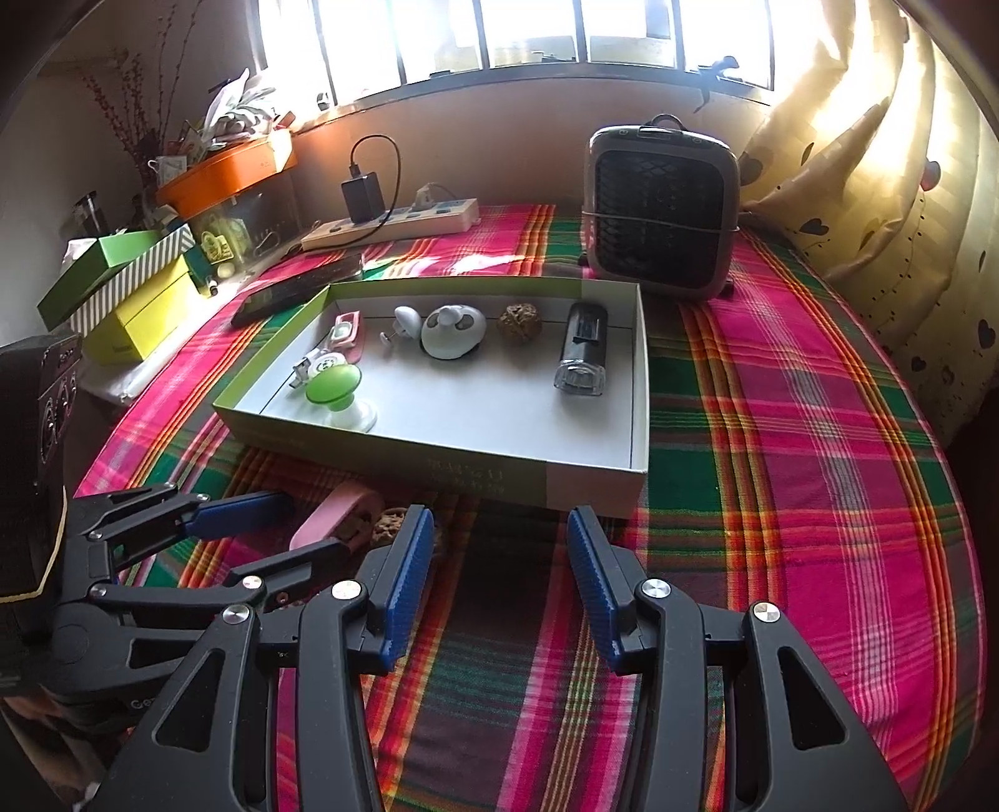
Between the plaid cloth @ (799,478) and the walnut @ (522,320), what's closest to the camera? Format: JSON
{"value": "plaid cloth"}
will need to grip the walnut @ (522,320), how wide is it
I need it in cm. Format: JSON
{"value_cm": 2.6}
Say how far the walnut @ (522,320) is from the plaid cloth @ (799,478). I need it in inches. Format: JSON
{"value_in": 7.3}
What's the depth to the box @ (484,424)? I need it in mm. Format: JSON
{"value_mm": 203}
